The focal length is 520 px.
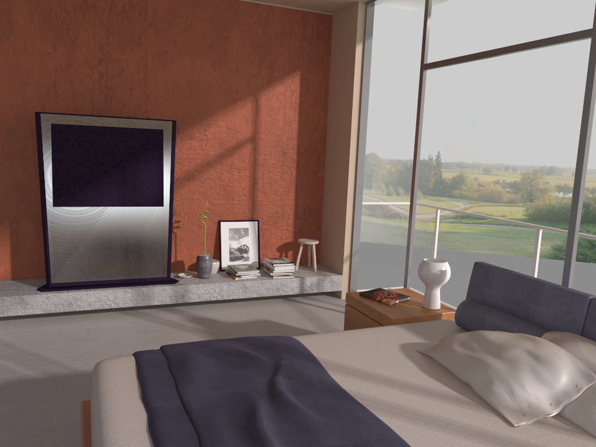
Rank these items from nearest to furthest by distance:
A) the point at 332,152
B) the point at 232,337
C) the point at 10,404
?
the point at 10,404, the point at 232,337, the point at 332,152

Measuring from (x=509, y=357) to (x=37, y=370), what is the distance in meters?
3.13

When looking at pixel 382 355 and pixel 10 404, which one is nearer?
pixel 382 355

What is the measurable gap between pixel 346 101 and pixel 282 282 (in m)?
2.06

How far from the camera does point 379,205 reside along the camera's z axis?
22.4m

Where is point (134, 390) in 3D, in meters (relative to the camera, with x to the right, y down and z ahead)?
(-0.71, 0.73, 2.24)

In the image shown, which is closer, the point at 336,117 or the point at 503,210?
the point at 336,117

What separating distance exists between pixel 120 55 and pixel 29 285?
2.35 metres

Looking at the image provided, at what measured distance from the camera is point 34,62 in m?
4.75

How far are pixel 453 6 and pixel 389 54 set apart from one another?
9.92 feet

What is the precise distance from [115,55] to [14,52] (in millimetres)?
865

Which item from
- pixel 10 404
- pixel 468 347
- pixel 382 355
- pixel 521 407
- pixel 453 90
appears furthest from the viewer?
pixel 453 90

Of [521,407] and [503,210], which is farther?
[503,210]

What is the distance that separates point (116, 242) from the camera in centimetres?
482

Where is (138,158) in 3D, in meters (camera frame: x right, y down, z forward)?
(-1.50, -0.61, 4.83)

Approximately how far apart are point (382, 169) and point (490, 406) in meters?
20.4

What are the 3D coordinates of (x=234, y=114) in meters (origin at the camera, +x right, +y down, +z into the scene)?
(-0.69, -1.17, 5.55)

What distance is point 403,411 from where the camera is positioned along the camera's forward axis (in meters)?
2.17

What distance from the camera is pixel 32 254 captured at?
4.98 meters

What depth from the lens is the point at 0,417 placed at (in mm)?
3029

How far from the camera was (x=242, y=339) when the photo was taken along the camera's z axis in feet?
9.24

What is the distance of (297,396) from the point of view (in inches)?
86.2

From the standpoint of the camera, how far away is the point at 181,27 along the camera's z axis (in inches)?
205
